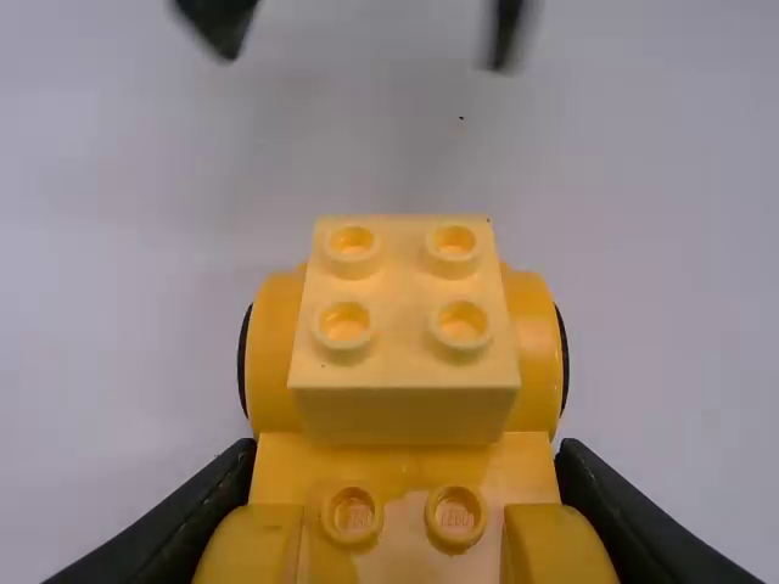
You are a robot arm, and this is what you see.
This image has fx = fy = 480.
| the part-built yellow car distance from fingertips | 1.7 cm |
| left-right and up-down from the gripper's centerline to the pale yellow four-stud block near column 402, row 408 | 0.0 cm to the left; 2.8 cm up |
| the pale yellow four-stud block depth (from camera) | 6.9 cm |
